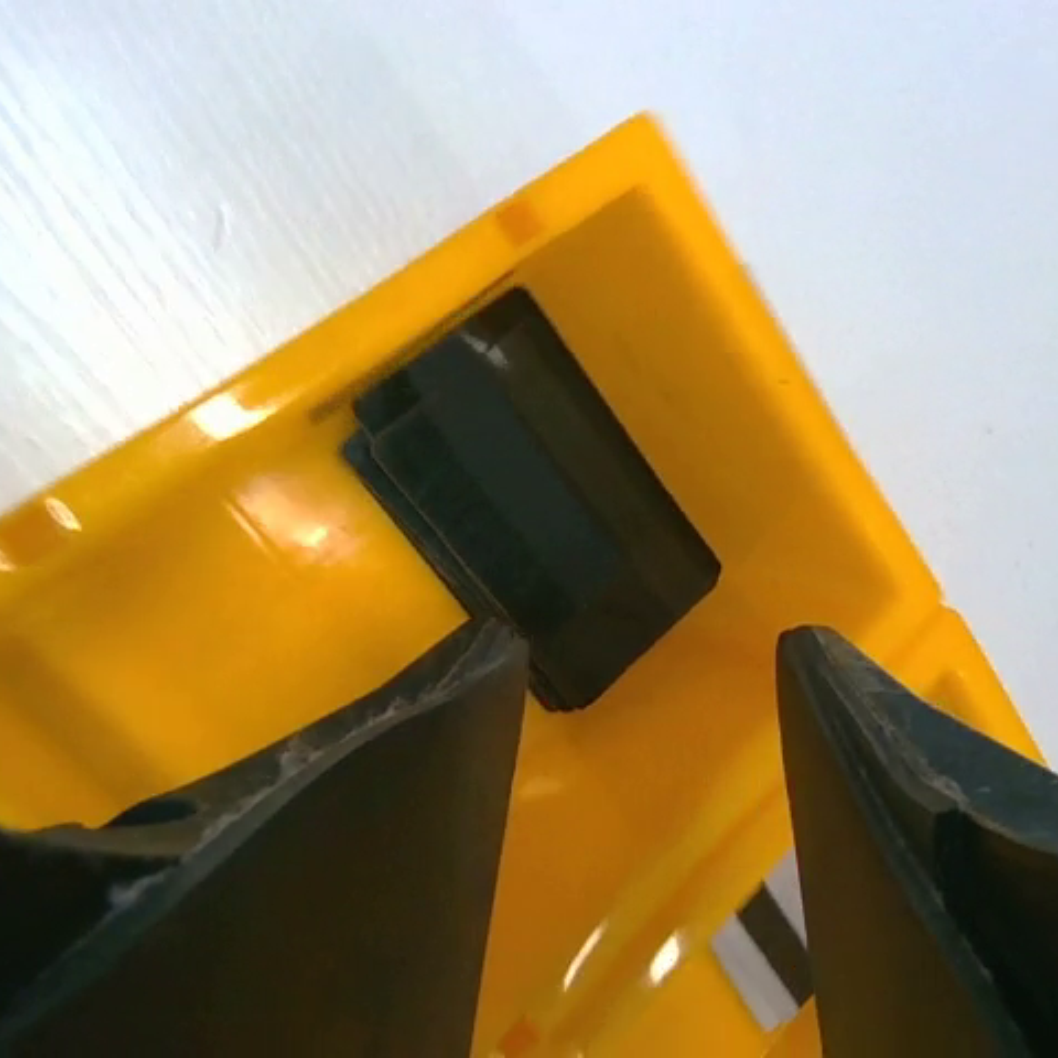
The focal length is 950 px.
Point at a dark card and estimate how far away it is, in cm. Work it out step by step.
Position in the image: (534, 497)
Edges: (441, 574), (629, 439)
Span in the image = sqrt((629 - 441)^2 + (574 - 439)^2) = 231 px
Physical span: about 5.7 cm
Distance from the camera = focal length * physical span / span in the image = 950 * 5.7 / 231 = 23.4 cm
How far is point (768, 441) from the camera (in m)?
0.200
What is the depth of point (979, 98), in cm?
32.3
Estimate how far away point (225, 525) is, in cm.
21.6
